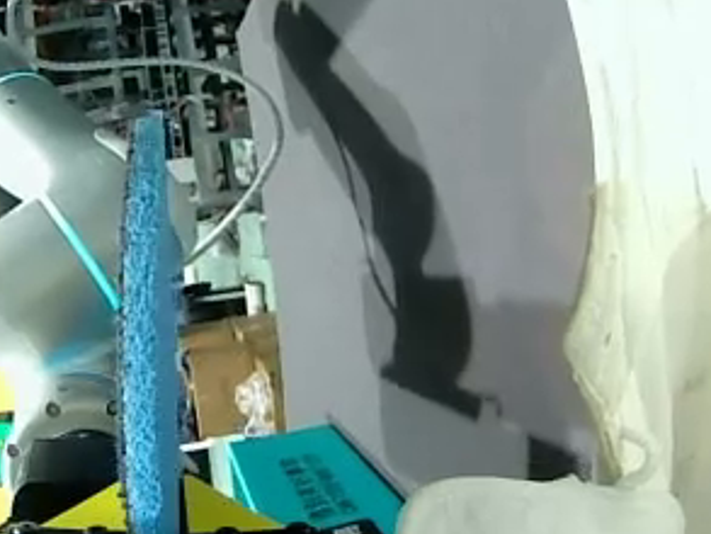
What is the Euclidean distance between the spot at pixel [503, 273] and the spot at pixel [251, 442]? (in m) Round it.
Looks like 0.42 meters.
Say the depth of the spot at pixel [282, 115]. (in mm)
I'd estimate 676 millimeters.
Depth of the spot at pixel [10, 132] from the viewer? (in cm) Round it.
Close to 33 centimeters.
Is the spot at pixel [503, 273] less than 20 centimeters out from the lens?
No
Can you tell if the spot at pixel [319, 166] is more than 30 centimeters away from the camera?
Yes
